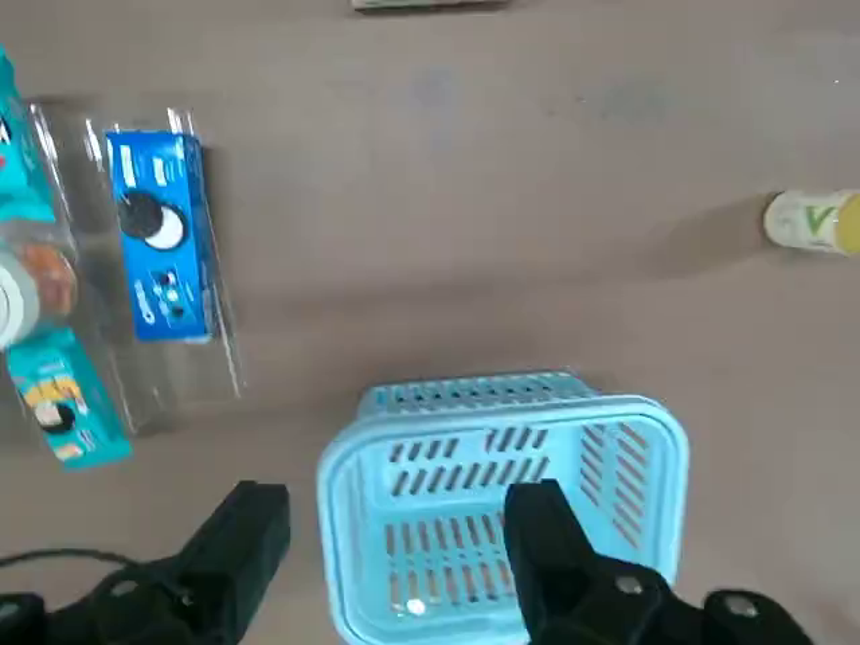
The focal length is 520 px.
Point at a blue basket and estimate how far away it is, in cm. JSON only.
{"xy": [413, 480], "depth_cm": 62.4}
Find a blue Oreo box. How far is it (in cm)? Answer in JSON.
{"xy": [156, 167], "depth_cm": 42.6}
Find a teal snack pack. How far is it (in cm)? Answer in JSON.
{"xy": [51, 372], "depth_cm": 41.6}
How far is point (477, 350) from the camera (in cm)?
59.4
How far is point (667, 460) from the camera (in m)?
0.46
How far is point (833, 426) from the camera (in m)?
0.69
